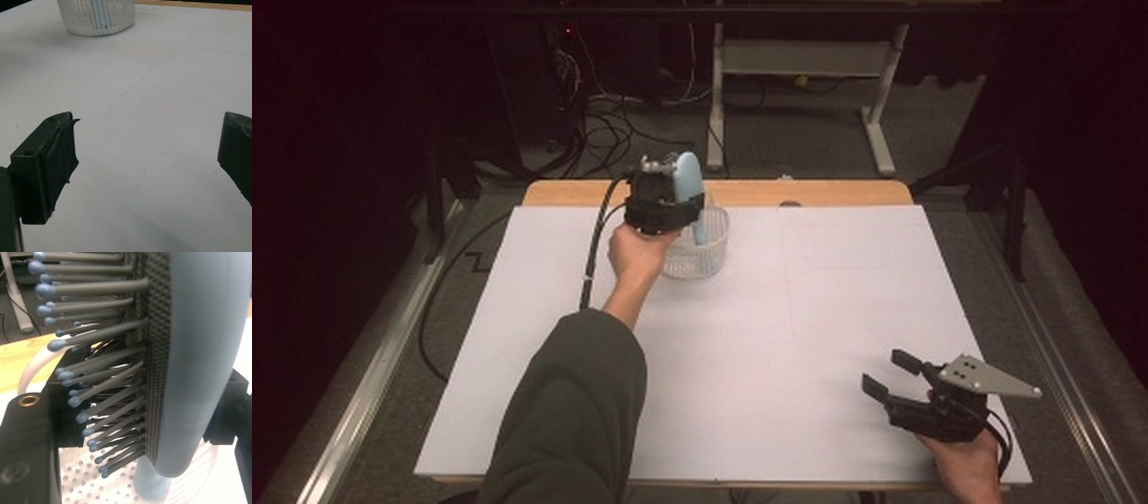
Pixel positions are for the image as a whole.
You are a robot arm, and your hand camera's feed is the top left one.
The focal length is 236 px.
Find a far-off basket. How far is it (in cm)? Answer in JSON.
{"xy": [95, 12], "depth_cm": 33.8}
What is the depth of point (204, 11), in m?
0.395
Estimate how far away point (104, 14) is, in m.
0.343
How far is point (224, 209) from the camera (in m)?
0.139
